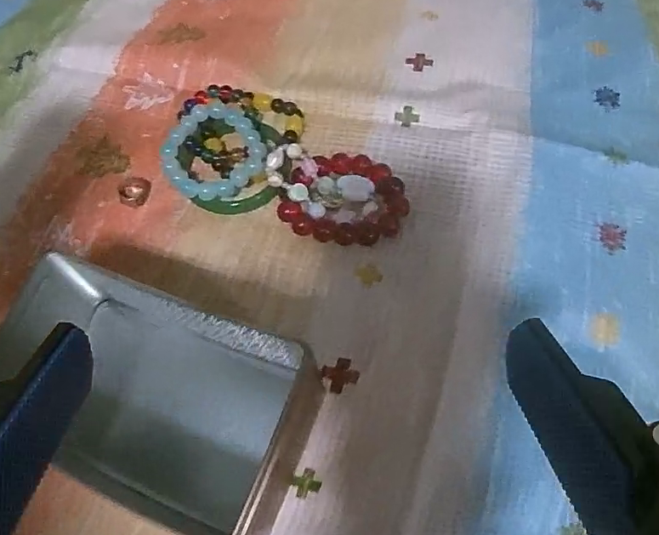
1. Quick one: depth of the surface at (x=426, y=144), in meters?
0.317 meters
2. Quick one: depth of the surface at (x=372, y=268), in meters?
0.287 meters
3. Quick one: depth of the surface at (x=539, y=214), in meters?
0.289 meters
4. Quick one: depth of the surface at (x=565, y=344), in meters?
0.259 meters
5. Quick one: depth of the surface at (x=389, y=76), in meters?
0.346 meters
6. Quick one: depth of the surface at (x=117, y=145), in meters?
0.329 meters
